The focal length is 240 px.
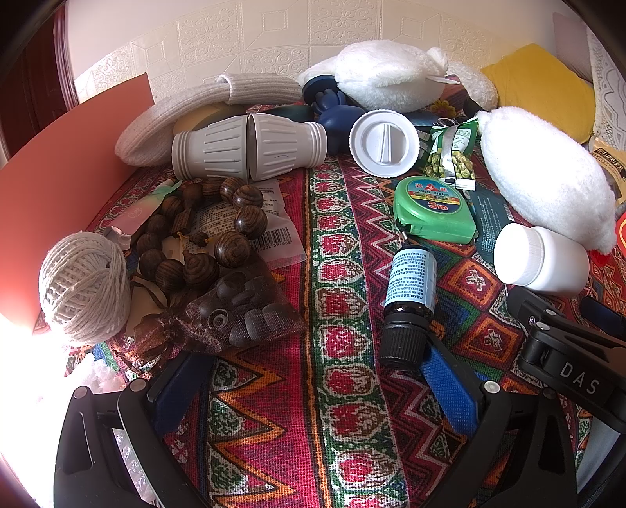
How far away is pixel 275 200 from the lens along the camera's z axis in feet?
0.537

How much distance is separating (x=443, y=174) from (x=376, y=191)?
0.064 metres

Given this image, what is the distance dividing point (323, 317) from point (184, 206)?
0.420 ft

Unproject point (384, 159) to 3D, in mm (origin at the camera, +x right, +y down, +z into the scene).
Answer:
(63, -90, 190)

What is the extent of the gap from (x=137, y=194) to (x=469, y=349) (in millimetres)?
311

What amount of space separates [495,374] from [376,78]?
0.796 feet

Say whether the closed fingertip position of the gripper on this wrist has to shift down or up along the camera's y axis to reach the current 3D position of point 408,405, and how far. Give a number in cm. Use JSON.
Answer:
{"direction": "down", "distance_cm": 2.4}

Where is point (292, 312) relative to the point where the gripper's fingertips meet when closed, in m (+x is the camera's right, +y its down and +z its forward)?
(-0.008, -0.015, -0.035)

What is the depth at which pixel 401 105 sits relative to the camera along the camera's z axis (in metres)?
0.205

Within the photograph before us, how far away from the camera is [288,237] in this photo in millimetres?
141

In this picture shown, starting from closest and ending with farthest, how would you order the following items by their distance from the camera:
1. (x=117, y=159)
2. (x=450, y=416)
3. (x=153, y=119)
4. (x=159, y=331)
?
1. (x=450, y=416)
2. (x=159, y=331)
3. (x=153, y=119)
4. (x=117, y=159)

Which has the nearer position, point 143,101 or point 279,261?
point 279,261

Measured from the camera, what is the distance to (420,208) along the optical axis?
0.139 m

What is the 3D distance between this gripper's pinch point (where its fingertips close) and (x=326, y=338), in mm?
30

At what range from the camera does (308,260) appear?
0.427ft

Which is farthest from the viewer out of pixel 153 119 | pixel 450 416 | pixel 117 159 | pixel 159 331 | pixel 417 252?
pixel 117 159

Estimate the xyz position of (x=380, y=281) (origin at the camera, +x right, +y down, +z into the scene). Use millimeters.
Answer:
(35, 10, 121)

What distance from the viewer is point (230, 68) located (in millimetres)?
429

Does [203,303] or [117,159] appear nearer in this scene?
[203,303]

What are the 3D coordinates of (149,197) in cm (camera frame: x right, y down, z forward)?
(-13.3, -5.3, 15.9)

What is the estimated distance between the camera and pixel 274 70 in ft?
1.463

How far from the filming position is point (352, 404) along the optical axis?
0.270ft

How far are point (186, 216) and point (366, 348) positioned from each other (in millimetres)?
138

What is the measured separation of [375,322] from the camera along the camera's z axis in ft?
0.347

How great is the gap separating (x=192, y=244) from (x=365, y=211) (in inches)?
4.50

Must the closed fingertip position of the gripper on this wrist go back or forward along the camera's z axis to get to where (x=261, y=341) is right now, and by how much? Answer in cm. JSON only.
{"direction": "back", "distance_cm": 4.0}
